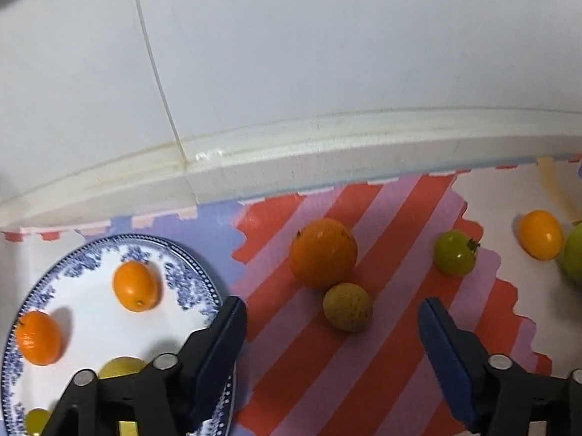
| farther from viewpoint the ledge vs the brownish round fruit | The ledge |
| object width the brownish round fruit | 1.0 in |
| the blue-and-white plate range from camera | 6.8 in |
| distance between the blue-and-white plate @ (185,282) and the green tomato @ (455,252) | 6.4 in |
